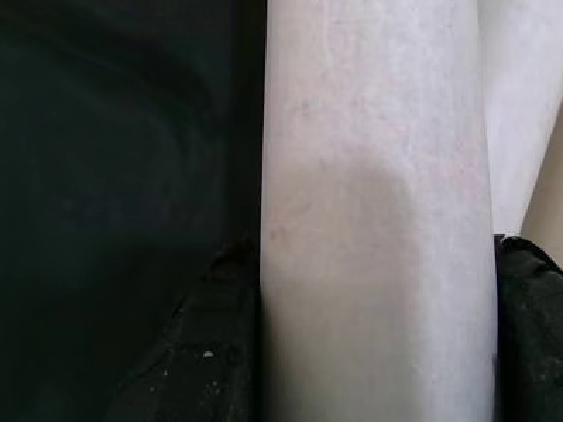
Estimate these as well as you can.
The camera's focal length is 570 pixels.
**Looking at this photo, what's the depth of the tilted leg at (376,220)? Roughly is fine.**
About 71 mm.

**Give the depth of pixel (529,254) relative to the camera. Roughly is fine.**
About 82 mm.

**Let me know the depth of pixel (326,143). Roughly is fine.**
About 75 mm.

